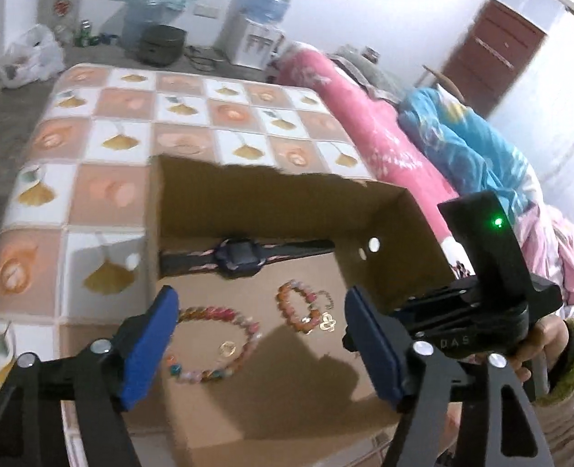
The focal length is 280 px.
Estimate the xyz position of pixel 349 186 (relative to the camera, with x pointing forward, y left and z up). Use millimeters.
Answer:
(297, -68, 50)

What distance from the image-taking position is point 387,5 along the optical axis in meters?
1.640

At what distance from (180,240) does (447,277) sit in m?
0.298

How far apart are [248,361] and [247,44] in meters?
1.962

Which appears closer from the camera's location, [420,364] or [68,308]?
[420,364]

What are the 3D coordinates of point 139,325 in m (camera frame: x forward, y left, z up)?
(0.078, 0.047, -0.030)

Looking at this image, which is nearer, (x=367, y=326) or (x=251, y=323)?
(x=367, y=326)

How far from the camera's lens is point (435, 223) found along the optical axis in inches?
19.68

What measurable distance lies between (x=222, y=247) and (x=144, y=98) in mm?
318

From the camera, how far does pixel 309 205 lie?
0.302 meters

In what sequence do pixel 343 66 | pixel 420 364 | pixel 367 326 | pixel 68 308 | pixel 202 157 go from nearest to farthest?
pixel 420 364
pixel 367 326
pixel 68 308
pixel 202 157
pixel 343 66

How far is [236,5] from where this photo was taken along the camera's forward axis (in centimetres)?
146.2

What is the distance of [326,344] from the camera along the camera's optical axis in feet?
0.953

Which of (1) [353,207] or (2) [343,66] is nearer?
(1) [353,207]

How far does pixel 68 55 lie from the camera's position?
3.375 ft

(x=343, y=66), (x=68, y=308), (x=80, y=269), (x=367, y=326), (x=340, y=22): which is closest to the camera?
(x=367, y=326)

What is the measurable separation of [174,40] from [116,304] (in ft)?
5.326

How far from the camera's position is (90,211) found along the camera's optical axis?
0.248 meters

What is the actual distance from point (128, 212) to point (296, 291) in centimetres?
20.8

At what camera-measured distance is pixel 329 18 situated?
5.462ft

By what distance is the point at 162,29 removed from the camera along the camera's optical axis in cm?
124.5

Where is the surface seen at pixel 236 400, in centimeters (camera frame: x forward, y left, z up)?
(21.7, 4.2, -15.0)

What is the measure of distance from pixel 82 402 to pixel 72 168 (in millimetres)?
326
